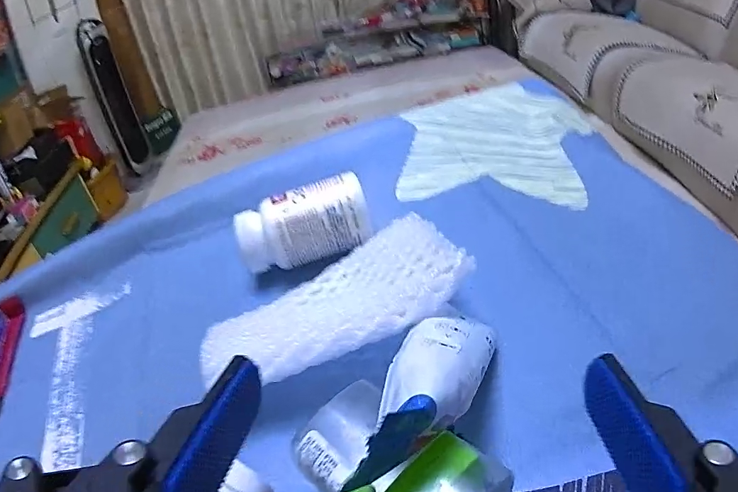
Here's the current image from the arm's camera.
Starting a slow upward pan at the bottom of the picture, which would a viewer see before the other: the white pill bottle seen at (305, 224) or the white pouch? Answer: the white pouch
With depth measured from the camera, does `depth(the white pill bottle seen at (305, 224)) < depth(the white pouch)` hold? Answer: no
If a box is put right beside the white pouch on its right-hand side in the picture, is it horizontally closer to the white pill bottle seen at (305, 224) than the white pouch is? Answer: no
Would a student be correct in claiming the camera is closer to the white pouch than to the white pill bottle seen at (305, 224)? Answer: yes
Which half of the photo should I crop off to keep the part of the TV cabinet seen at (66, 220), right or left? Answer: right
Suppose the white pouch is centered in the frame; which way should the camera turn to center the white pill bottle seen at (305, 224) instead, right or left? Answer: left
